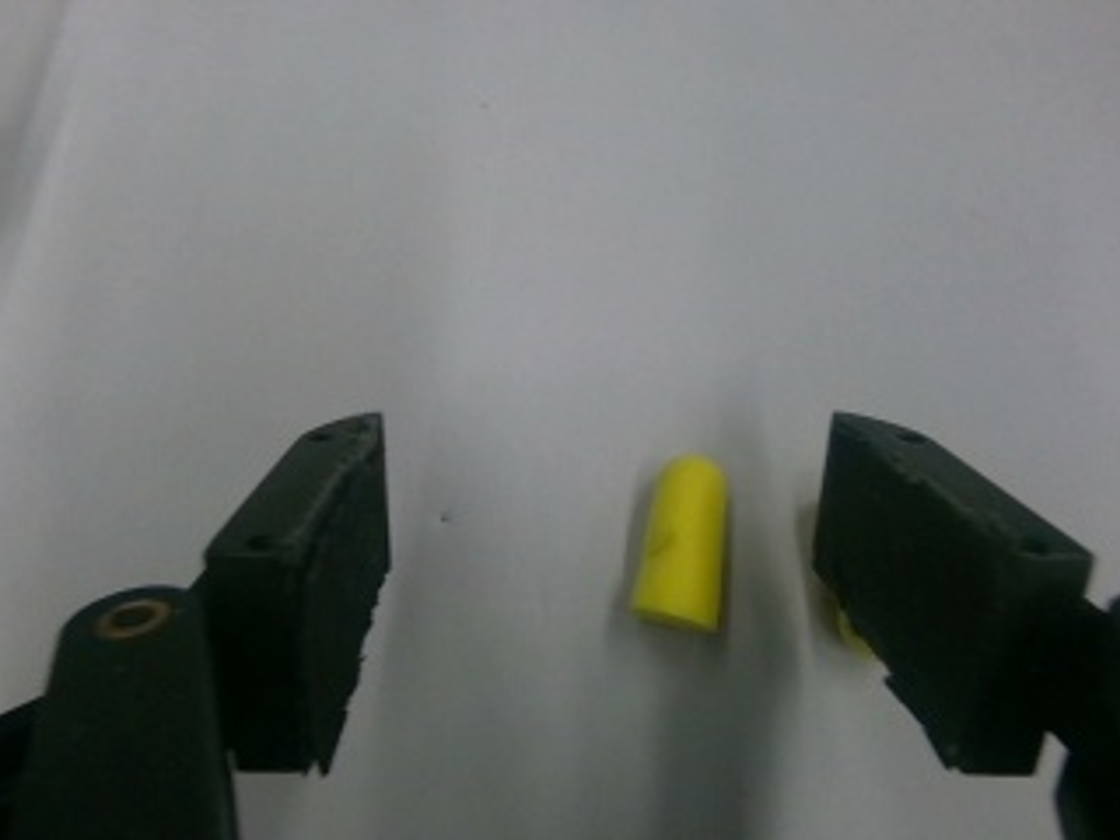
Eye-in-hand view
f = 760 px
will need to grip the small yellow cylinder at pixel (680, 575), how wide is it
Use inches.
Approximately 0.4 inches.
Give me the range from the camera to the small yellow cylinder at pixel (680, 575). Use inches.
Somewhere near 4.2 inches.
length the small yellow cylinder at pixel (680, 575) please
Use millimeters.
It's 25 millimeters long.
